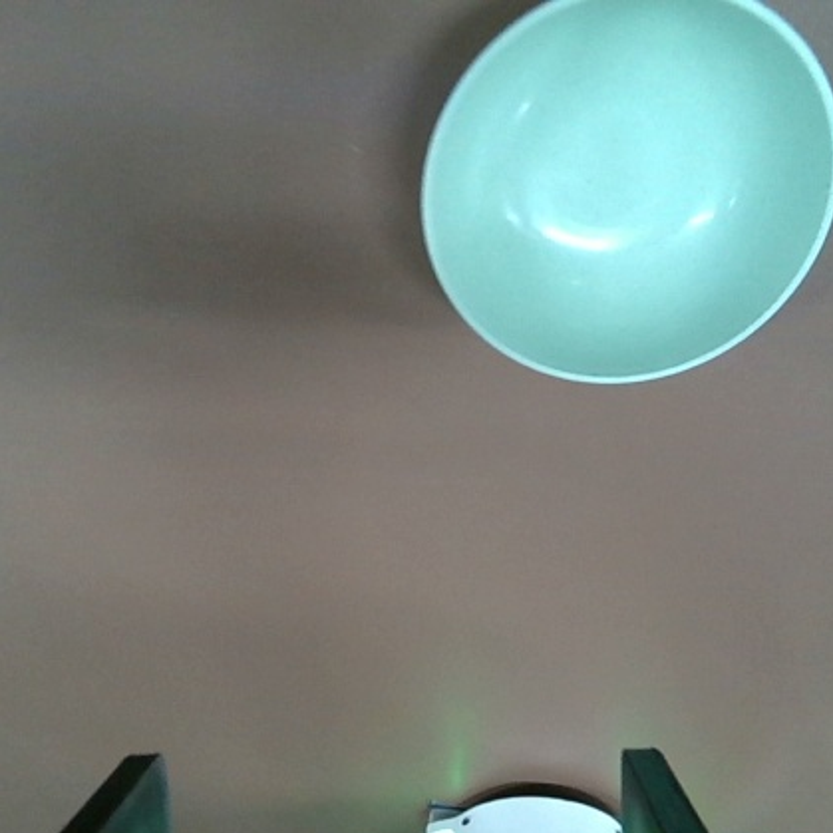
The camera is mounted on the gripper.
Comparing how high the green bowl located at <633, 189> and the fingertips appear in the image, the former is higher.
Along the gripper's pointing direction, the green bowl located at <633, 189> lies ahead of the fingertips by 14.7 centimeters.
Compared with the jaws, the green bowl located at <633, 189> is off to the right.
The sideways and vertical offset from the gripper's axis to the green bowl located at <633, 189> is 8.3 centimeters right and 15.5 centimeters up.
